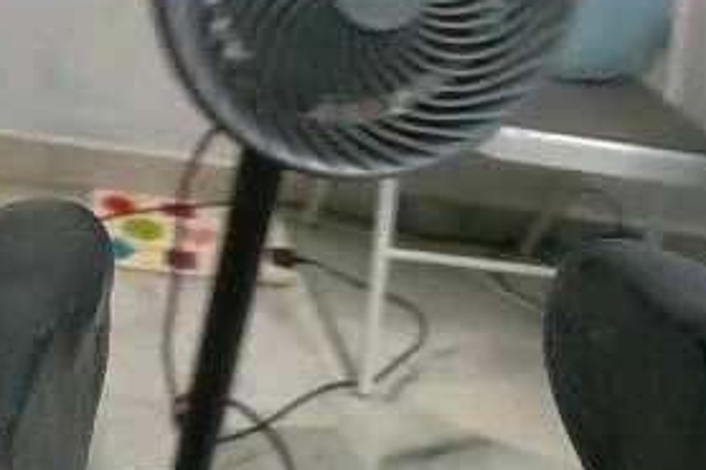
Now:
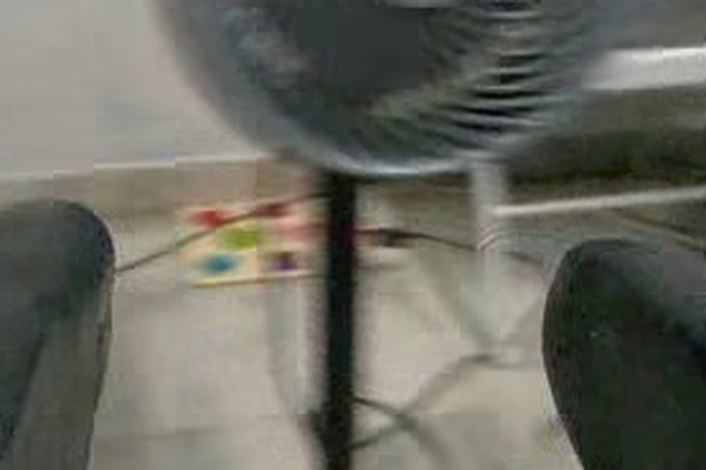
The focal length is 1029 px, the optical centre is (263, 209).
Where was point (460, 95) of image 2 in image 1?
[394, 116]
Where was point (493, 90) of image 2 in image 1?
[423, 117]
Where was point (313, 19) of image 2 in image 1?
[278, 17]
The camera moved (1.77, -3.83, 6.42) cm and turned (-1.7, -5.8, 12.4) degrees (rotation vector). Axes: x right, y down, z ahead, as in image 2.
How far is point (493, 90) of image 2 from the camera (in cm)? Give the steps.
Match in image 1: (423, 117)
Lens distortion: small
Without the rotation = (423, 117) rotated by (1.7, 5.8, -12.4) degrees = (504, 40)
Shift in y = 40 - 90 = -50 px
Pixels from centre = 40 - 209 = -169 px
Depth = (focal length * move down - pixels from centre * move ahead) / shift = (1029 * (-3.83) - (-169) * 6.42) / (-50) = (-3941.07 - (-1084.98)) / (-50) = -2856.09 / (-50) = 57.1 cm
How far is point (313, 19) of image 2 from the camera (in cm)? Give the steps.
Match in image 1: (278, 17)
Lens distortion: small
Without the rotation = (278, 17) rotated by (1.7, 5.8, -12.4) degrees = (337, -26)
Shift in y = -26 - 19 = -45 px
Pixels from centre = -26 - 209 = -235 px
Depth = (focal length * move down - pixels from centre * move ahead) / shift = (1029 * (-3.83) - (-235) * 6.42) / (-45) = (-3941.07 - (-1508.7)) / (-45) = -2432.37 / (-45) = 54.1 cm
